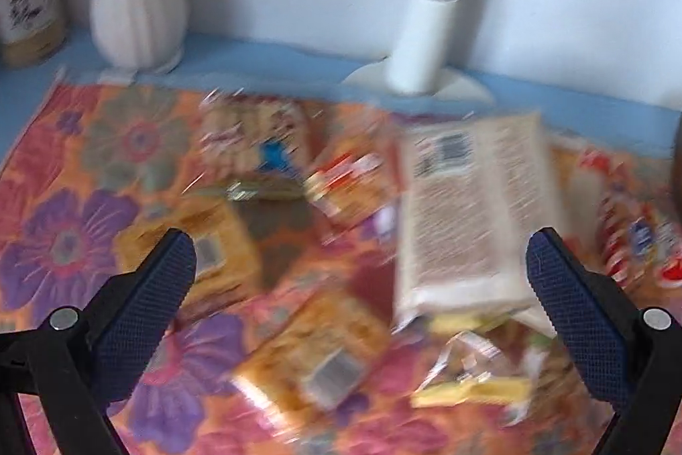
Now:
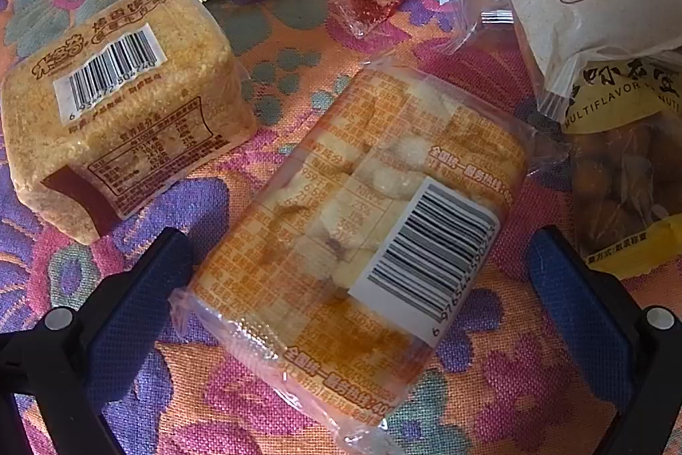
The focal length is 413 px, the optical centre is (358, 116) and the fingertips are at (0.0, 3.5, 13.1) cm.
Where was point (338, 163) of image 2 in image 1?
[303, 332]
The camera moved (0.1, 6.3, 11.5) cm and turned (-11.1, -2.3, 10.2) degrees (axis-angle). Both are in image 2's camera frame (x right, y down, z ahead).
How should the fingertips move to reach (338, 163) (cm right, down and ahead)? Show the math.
In image 1: (303, 332)
Lens distortion: too large to triangulate
Depth by eye ~ 8.8 cm
Right of the camera = (x - centre x) * depth / focal length = (338 - 358) * 8.8 / 413 = -0.4 cm
Down from the camera = (y - centre y) * depth / focal length = (163 - 116) * 8.8 / 413 = 1.0 cm
Offset = (right, down, depth) - fingertips = (-0.4, 1.0, 8.8) - (0.0, 3.5, 13.1) = (-0.4, -2.5, -4.3) cm
Between the fingers? no
